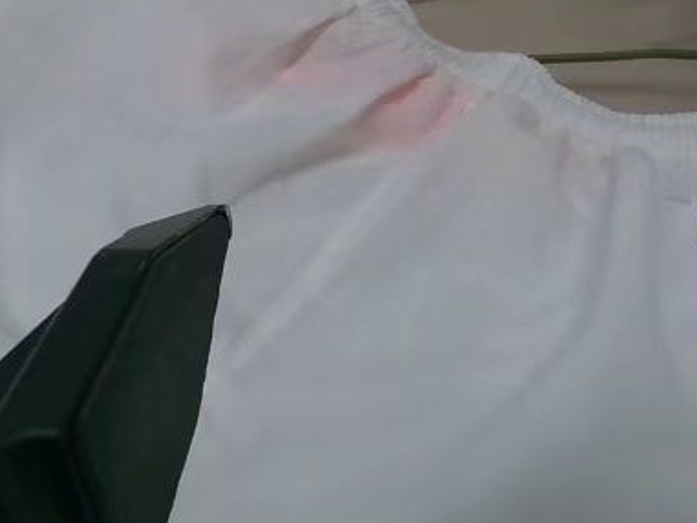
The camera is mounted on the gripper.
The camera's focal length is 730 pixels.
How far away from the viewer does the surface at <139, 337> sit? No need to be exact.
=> About 0.07 metres from the camera.
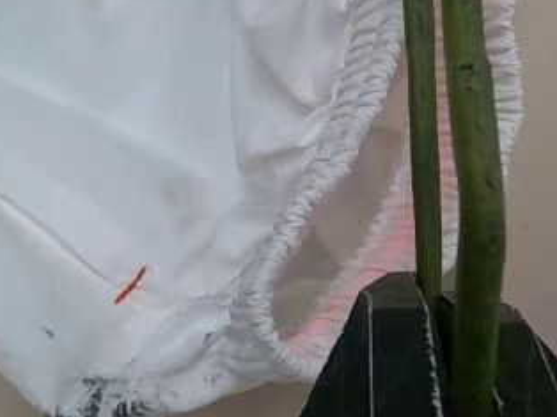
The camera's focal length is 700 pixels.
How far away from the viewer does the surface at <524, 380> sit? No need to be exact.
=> About 0.06 metres from the camera.
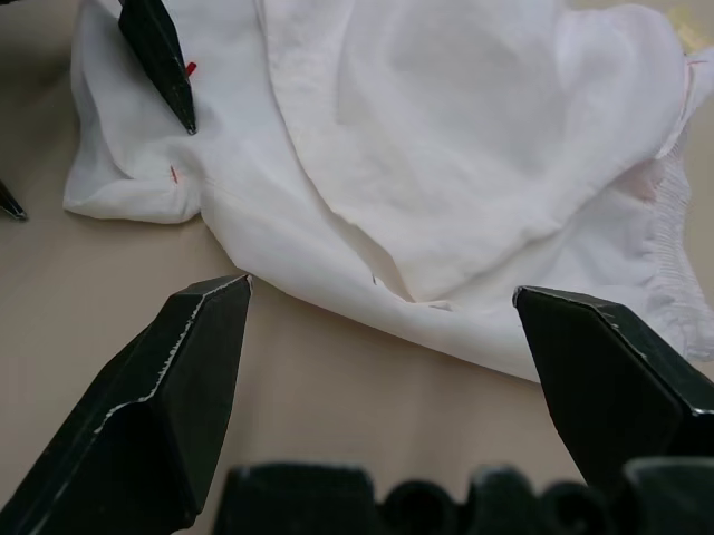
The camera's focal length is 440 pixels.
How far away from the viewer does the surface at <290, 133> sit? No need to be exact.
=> About 0.21 metres from the camera.
